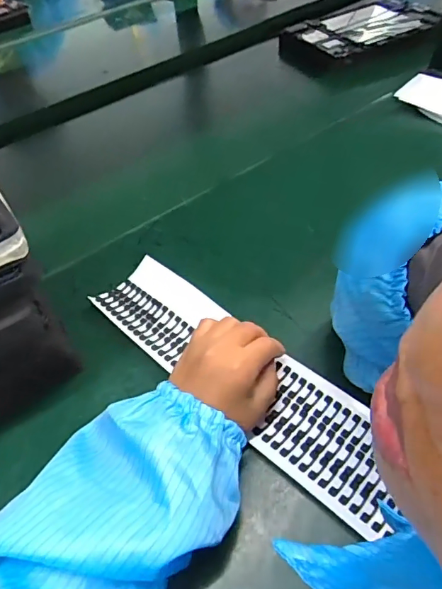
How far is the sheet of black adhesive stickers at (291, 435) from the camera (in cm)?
37.0
